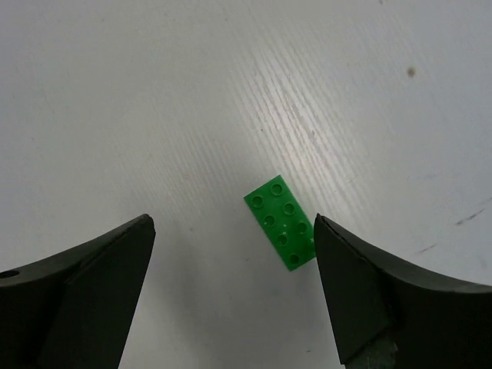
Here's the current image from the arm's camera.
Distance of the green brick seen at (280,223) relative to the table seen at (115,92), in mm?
About 164 mm apart.
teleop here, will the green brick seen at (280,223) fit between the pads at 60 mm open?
Yes
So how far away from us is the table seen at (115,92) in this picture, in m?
Roughly 0.236 m from the viewpoint.
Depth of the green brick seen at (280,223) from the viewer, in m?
About 0.218 m from the camera.
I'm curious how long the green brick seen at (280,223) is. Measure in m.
Approximately 0.064 m.
